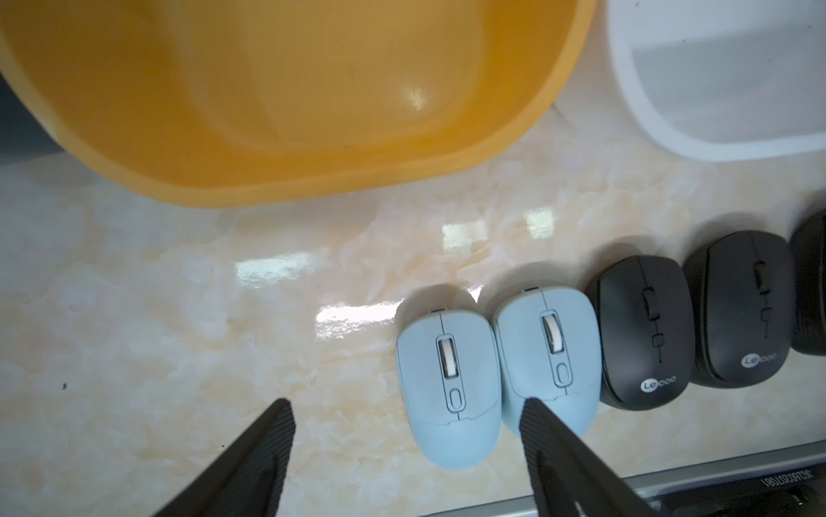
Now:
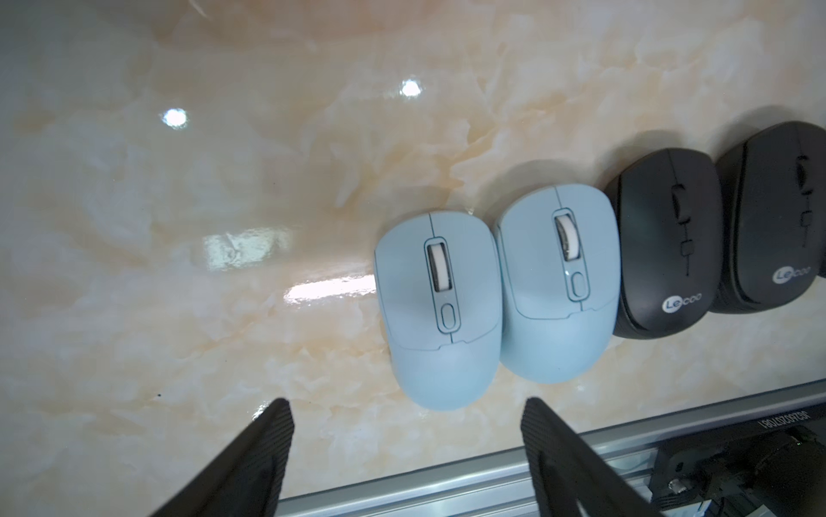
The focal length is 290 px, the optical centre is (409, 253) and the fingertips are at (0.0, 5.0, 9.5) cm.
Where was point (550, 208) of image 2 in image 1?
[538, 309]
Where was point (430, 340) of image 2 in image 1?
[441, 417]
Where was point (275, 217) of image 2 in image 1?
[319, 312]
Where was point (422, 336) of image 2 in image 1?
[434, 413]
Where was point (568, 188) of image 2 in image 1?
[553, 291]
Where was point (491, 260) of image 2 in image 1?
[490, 350]
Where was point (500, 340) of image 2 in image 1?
[500, 410]
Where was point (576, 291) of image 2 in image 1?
[561, 378]
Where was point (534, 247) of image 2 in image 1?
[525, 341]
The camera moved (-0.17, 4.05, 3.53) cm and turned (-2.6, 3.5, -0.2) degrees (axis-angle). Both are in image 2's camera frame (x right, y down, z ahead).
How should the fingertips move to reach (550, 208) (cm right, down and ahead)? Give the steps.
In image 1: (538, 309)
Lens distortion: small, but non-square pixels can throw off triangulation
Depth by eye ≈ 12.9 cm
Right of the camera = (x - centre x) * depth / focal length = (550 - 409) * 12.9 / 290 = 6.3 cm
Down from the camera = (y - centre y) * depth / focal length = (208 - 253) * 12.9 / 290 = -2.0 cm
From the fingertips = (right, down, depth) - fingertips = (6.3, -2.0, 12.9) - (0.0, 5.0, 9.5) = (6.3, -7.0, 3.4) cm
Between the fingers? no
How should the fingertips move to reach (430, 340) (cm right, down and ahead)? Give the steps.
In image 1: (441, 417)
Lens distortion: small, but non-square pixels can throw off triangulation
Depth by eye ≈ 12.9 cm
Right of the camera ≈ 0.9 cm
Down from the camera ≈ 3.6 cm
From the fingertips = (right, down, depth) - fingertips = (0.9, 3.6, 12.9) - (0.0, 5.0, 9.5) = (0.9, -1.4, 3.4) cm
Between the fingers? no
